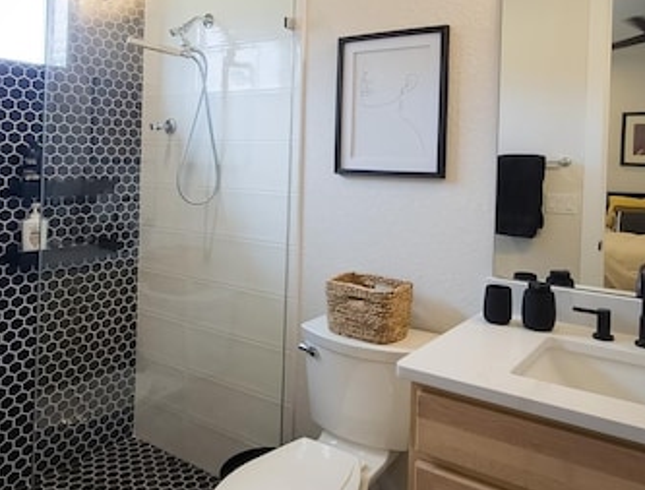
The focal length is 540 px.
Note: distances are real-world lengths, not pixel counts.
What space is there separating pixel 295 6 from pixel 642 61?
1280 mm

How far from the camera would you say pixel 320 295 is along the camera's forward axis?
220 cm

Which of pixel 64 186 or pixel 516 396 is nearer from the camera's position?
pixel 516 396

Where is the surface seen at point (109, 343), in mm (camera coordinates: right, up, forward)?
(-882, -393, 2366)

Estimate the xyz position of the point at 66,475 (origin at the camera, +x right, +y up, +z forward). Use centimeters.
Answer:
(-99, -88, 229)

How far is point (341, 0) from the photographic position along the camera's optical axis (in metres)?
1.97

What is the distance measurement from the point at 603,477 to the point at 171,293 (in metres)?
1.76

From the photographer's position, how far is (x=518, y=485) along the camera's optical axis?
1223 mm

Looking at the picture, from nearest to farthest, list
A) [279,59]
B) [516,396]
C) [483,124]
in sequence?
1. [516,396]
2. [483,124]
3. [279,59]

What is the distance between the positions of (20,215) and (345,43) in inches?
58.6

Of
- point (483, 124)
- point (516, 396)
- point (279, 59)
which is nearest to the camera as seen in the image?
point (516, 396)

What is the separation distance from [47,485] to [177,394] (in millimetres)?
554

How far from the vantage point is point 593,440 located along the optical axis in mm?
1123

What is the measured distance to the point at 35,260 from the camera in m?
2.33

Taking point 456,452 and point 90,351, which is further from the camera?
point 90,351

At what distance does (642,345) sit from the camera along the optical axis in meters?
1.45

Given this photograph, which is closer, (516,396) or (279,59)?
(516,396)

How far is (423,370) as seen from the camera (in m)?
1.31

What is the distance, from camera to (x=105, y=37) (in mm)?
1970

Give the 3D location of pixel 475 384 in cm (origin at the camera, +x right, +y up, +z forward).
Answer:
(34, -30, 124)

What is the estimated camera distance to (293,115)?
2.16 m

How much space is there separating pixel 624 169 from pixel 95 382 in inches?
82.8

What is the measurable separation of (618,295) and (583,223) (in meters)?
0.22
